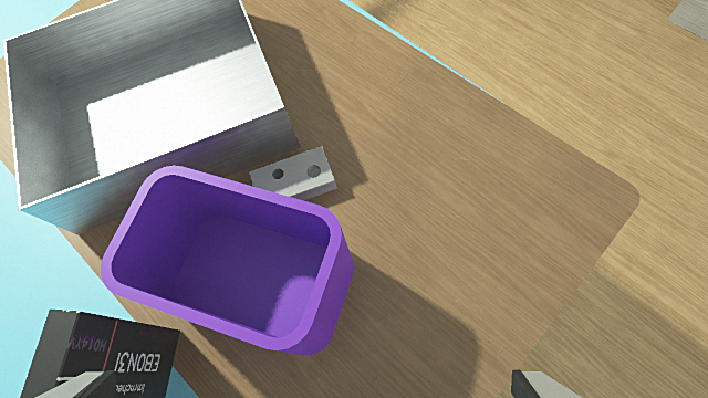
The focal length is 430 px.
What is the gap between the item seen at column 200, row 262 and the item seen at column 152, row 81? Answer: about 2.6 cm
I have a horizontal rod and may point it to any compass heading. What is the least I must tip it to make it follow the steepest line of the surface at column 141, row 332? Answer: about 90 deg
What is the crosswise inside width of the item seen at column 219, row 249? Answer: about 7.0 cm
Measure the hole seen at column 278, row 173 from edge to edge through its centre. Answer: about 0.9 cm
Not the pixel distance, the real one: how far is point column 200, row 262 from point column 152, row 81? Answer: about 18.6 cm
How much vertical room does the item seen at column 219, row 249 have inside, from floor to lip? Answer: about 7.4 cm
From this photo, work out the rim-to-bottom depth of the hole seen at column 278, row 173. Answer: about 1.3 cm
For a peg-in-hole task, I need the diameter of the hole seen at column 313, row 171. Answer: about 1.1 cm
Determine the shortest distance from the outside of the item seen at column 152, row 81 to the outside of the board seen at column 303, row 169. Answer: about 1.2 cm
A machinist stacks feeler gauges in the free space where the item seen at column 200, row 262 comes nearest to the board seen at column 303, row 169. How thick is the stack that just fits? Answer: about 0.6 cm
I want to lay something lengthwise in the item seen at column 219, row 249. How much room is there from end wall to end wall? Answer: about 11.6 cm
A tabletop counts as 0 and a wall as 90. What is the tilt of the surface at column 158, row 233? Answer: about 90 deg
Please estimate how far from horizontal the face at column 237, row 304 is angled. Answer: about 0 deg
